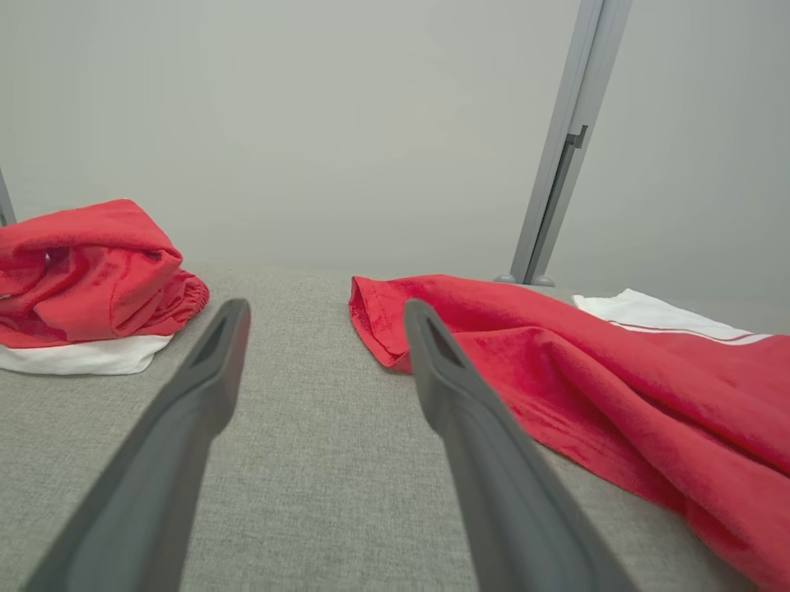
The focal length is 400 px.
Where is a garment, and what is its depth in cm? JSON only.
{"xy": [85, 294], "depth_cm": 26.9}
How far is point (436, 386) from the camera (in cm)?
8.1
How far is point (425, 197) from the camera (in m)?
0.680
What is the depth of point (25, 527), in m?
0.184
